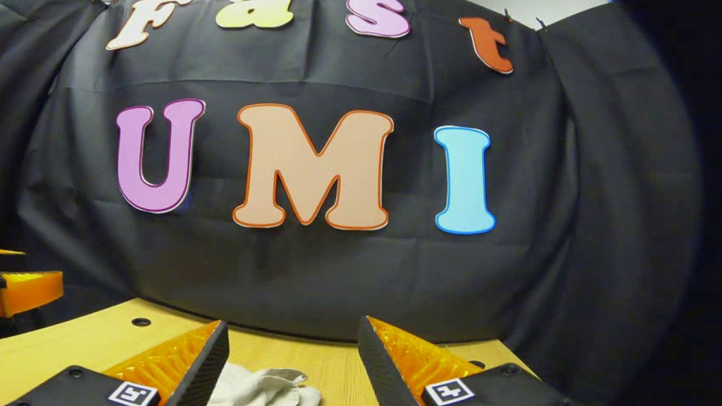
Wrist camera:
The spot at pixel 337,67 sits 57.9cm from the camera.
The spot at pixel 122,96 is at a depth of 49.8cm.
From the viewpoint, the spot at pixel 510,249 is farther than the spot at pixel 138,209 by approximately 11.9cm.
